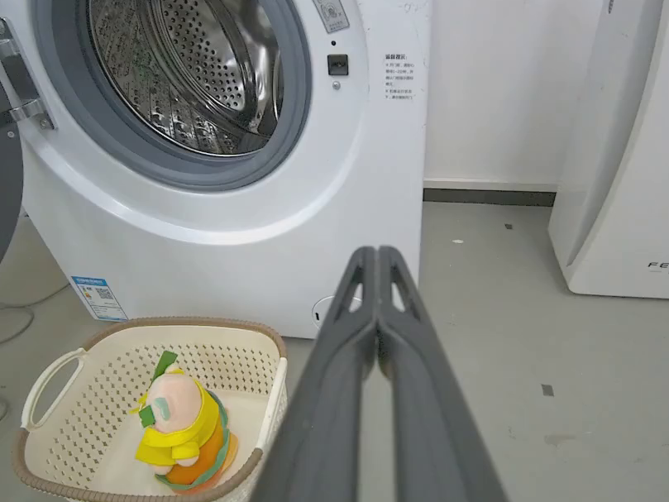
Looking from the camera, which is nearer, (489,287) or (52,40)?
(52,40)

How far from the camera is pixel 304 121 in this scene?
0.490 metres

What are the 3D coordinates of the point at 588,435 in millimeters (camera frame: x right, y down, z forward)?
(365, 267, 559)

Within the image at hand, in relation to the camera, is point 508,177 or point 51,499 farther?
point 508,177

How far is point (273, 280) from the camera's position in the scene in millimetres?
638

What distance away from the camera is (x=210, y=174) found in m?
0.563

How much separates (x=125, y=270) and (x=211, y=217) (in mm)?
203

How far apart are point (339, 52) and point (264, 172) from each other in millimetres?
186

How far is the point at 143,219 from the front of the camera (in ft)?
2.043

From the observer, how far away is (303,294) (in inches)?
25.37

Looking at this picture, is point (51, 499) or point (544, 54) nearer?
point (51, 499)

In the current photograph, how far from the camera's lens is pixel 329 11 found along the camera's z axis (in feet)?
1.319

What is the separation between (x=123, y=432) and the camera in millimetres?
634

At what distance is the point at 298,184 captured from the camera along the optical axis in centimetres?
54.0

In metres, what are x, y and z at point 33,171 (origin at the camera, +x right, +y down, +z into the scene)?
(-0.428, -0.114, 0.599)

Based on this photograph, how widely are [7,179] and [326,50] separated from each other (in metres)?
0.424

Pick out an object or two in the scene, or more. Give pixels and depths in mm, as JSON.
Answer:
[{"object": "plush toy", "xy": [180, 420], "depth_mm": 498}]

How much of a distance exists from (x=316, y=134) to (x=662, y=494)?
2.091ft
